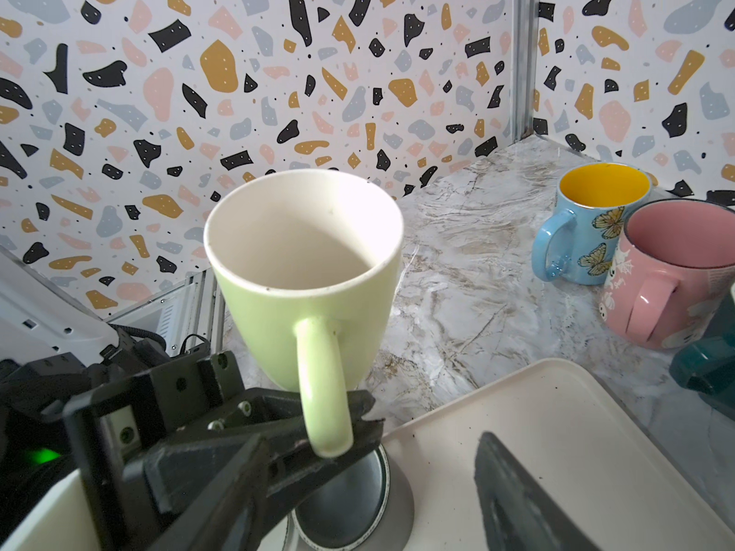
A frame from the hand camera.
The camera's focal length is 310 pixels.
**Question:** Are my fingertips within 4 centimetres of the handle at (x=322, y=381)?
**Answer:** Yes

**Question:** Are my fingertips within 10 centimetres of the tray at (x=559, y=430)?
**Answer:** No

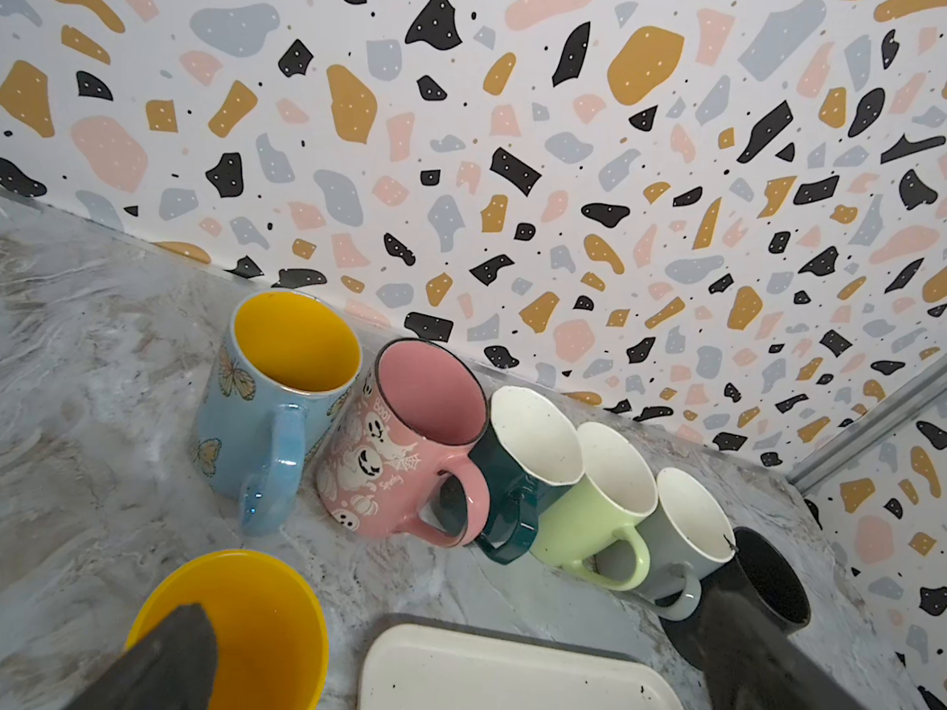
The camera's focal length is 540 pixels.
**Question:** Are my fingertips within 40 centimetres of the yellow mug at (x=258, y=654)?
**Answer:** Yes

